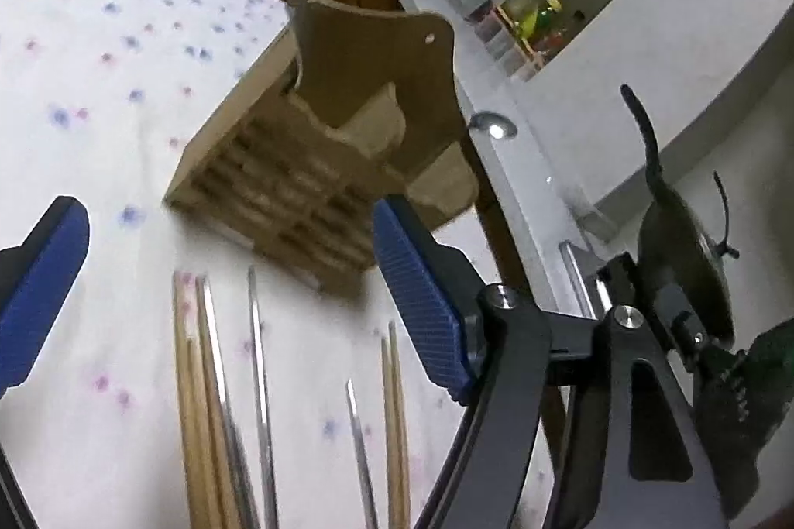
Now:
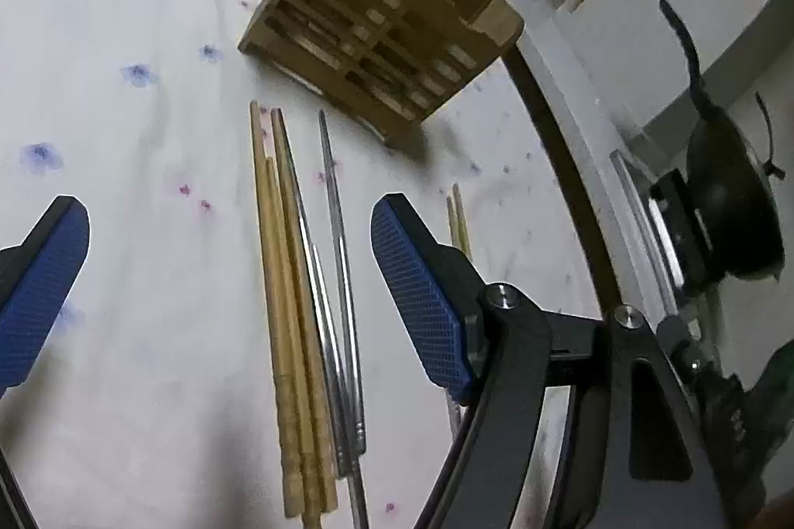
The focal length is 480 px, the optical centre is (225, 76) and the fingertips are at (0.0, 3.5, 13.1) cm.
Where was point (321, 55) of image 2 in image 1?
[253, 215]
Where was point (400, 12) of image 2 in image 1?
[341, 184]
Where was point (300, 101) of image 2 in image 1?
[228, 260]
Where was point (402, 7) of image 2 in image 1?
[343, 179]
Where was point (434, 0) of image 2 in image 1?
[380, 176]
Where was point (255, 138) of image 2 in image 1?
[177, 317]
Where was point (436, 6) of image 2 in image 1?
[382, 182]
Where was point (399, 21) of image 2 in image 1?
[339, 192]
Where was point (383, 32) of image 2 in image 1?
[320, 201]
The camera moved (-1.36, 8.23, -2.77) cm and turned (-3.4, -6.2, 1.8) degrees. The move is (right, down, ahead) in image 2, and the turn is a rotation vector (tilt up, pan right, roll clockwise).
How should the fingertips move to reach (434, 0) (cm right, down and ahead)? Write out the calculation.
In image 1: (380, 176)
Lens distortion: too large to triangulate
Depth ~ 26.7 cm
Right of the camera ~ 12.6 cm
Down from the camera ~ -4.6 cm
From the fingertips = (right, down, depth) - fingertips = (12.6, -4.6, 26.7) - (0.0, 3.5, 13.1) = (12.6, -8.1, 13.6) cm
Would the fingertips close on that exact spot? no
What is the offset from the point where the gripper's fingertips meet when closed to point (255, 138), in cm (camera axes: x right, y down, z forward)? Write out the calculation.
In image 1: (177, 317)
Lens distortion: too large to triangulate
Depth ~ 27.6 cm
Right of the camera = (x - centre x) * depth / focal length = (255 - 225) * 27.6 / 480 = 1.7 cm
Down from the camera = (y - centre y) * depth / focal length = (138 - 76) * 27.6 / 480 = 3.6 cm
From the fingertips = (right, down, depth) - fingertips = (1.7, 3.6, 27.6) - (0.0, 3.5, 13.1) = (1.7, 0.1, 14.5) cm
Would the fingertips close on that exact spot? no
